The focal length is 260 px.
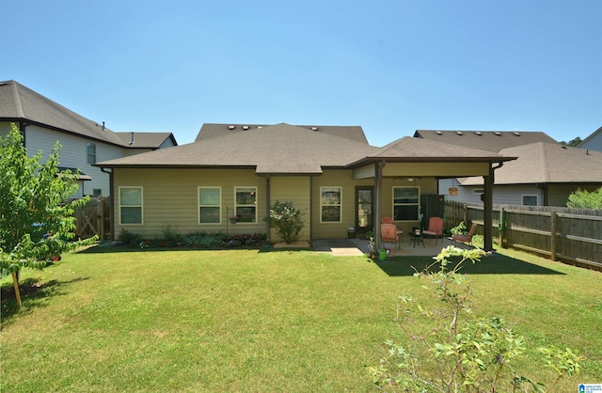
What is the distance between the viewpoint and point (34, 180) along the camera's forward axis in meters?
5.56

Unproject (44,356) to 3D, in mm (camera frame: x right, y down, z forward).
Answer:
(-3376, 2112, 3379)

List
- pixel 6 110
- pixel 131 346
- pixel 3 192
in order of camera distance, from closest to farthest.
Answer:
pixel 131 346 → pixel 3 192 → pixel 6 110

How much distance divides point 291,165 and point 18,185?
800 centimetres

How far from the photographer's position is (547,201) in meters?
12.1

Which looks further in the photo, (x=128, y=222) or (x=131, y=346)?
(x=128, y=222)

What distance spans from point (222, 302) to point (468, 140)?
26.2 meters

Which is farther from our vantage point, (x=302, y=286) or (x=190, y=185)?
(x=190, y=185)

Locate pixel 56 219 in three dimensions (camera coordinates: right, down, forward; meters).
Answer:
(-5.53, 0.52, 5.81)

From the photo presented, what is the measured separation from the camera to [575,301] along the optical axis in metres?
5.03

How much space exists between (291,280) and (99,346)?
146 inches

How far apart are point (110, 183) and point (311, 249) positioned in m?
8.93

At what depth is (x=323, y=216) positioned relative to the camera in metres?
11.8

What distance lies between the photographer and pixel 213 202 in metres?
11.3

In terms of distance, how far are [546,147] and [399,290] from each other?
16.7m

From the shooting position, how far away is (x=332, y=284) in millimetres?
5992

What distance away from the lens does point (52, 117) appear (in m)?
15.6

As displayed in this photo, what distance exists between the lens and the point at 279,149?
13.2 meters

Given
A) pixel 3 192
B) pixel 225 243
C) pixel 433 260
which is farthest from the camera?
pixel 225 243

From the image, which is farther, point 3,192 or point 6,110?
point 6,110

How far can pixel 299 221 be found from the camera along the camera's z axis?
10.8 metres

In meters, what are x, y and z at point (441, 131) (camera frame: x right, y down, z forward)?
(13.67, -6.35, 24.94)

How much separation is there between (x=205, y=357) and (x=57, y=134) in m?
18.7
